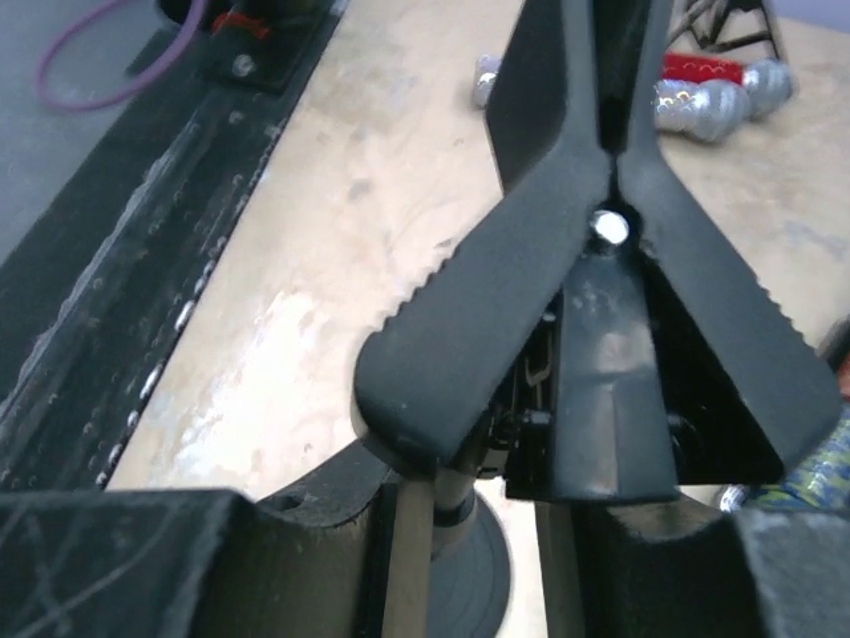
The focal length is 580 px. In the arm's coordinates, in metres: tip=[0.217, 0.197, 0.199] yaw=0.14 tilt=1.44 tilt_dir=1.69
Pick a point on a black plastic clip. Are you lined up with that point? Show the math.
Black plastic clip: at (608, 334)
Going straight down, the gripper lands at: (482, 429)
Error right in the image ≈ 0.004 m
Error up in the image ≈ -0.025 m (as if seen from straight overhead; perspective puts the point's pixel above the landing spot)
Image right, in the arm's axes = (cos(yaw), sin(yaw)) = (cos(0.14), sin(0.14)) = (0.990, 0.140)
Image up, in the arm's axes = (-sin(yaw), cos(yaw)) = (-0.140, 0.990)
Move = error right * image right + error up * image up = 0.004 * (0.990, 0.140) + (-0.025) * (-0.140, 0.990) = (0.007, -0.024) m
Goal = tip + move = (0.217, 0.197) + (0.007, -0.024) = (0.224, 0.173) m
Length of the move = sqrt(0.007^2 + (-0.024)^2) = 0.025 m
Lined up (within 0.02 m)? 0.025 >= 0.02, so no
